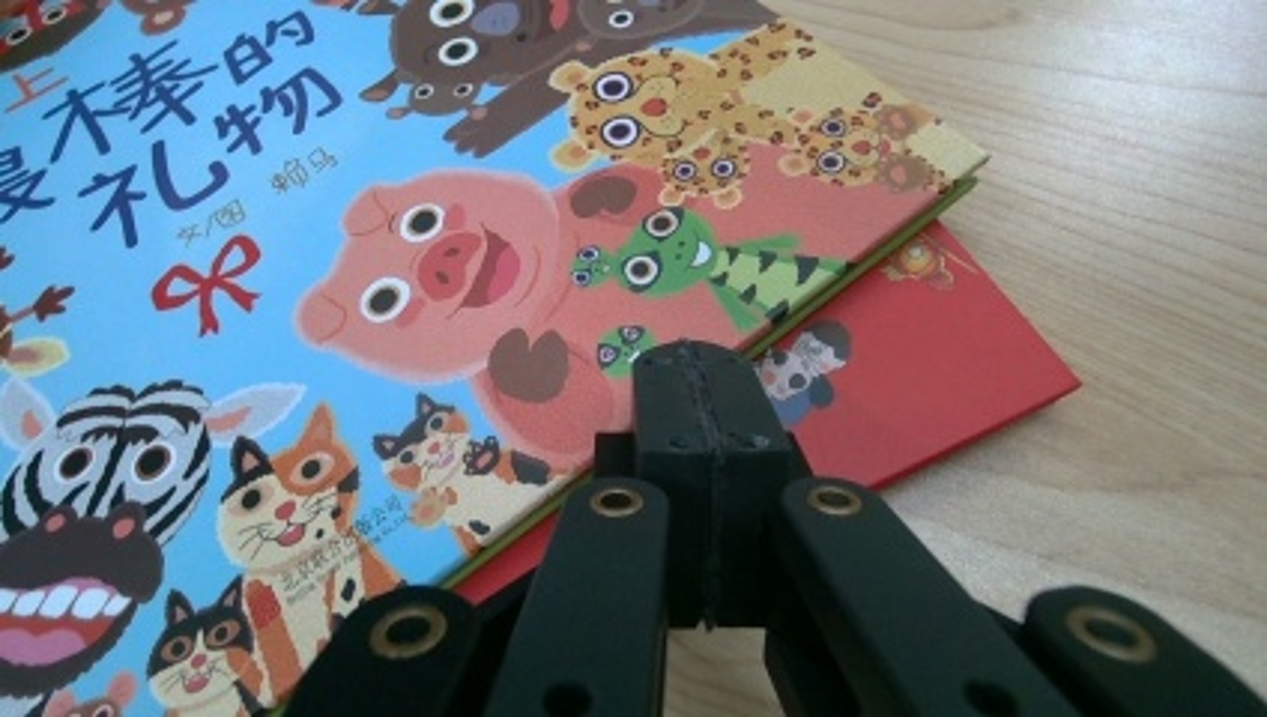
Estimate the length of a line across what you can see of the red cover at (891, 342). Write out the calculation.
True size: about 3.2 cm
Endpoints: (855, 288), (958, 442)
Apparent size = sqrt((958 - 855)^2 + (442 - 288)^2) = 185 px
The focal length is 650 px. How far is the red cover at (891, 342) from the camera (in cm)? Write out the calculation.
Depth = focal length * true size / apparent size = 650 * 3.2 / 185 = 11.2 cm
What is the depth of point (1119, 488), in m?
0.106
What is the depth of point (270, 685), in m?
0.091
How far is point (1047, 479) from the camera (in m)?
0.109
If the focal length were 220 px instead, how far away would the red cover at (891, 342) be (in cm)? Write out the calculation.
Depth = focal length * true size / apparent size = 220 * 3.2 / 185 = 3.8 cm
